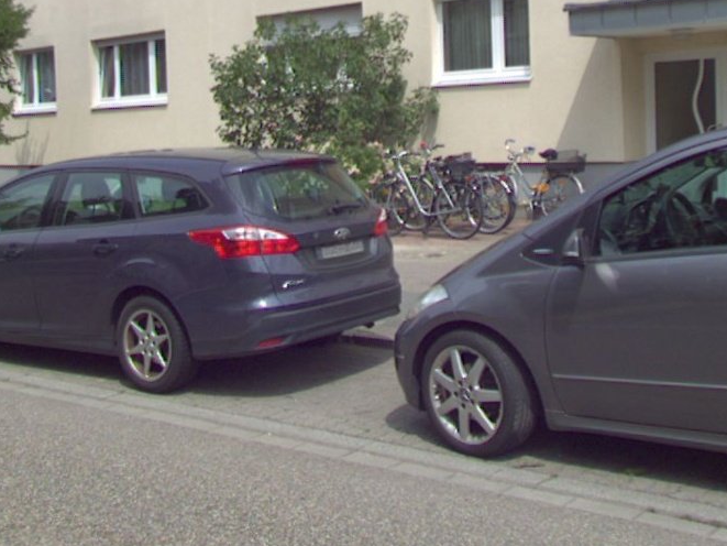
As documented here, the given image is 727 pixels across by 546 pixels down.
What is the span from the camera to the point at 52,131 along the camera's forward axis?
23026 mm

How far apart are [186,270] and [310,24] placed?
31.5 ft

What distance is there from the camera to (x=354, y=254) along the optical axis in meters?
6.98

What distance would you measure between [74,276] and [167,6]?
1408cm

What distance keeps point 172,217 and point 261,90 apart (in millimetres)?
9449

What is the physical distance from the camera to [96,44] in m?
21.9

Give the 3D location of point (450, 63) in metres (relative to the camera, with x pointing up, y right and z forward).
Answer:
(3.14, 1.32, 16.78)

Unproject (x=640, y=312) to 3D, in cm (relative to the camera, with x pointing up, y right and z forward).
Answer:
(-15, 116, 477)

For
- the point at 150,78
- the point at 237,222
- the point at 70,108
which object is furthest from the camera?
the point at 70,108

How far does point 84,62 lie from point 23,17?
2.20 metres

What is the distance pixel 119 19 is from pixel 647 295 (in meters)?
18.2

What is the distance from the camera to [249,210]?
649cm

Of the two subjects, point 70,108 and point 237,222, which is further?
point 70,108

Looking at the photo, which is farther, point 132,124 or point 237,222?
point 132,124

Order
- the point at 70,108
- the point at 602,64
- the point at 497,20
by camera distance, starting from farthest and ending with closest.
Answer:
the point at 70,108, the point at 497,20, the point at 602,64

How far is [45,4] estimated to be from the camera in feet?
74.7

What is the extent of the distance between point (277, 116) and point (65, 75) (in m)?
8.97

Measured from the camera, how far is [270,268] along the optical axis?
254 inches

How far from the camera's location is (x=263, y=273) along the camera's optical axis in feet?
21.1

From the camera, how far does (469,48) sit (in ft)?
54.1

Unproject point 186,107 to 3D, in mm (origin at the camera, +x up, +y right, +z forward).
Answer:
(3002, -3310, 20133)

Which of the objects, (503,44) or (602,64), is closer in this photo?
(602,64)

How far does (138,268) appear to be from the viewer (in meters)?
6.74
